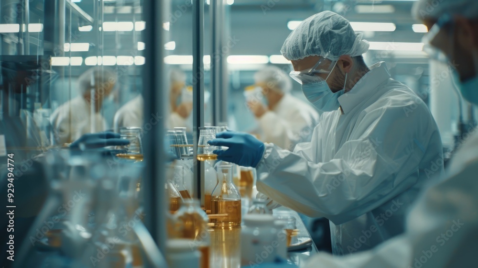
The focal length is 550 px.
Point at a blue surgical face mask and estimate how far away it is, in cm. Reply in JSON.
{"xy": [322, 94], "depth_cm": 143.5}
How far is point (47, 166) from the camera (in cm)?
93.3
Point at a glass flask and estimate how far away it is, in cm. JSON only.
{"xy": [225, 199], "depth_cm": 133.5}
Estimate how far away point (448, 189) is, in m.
0.819
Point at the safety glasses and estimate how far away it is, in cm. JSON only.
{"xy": [312, 71], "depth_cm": 140.2}
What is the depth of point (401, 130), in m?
1.267
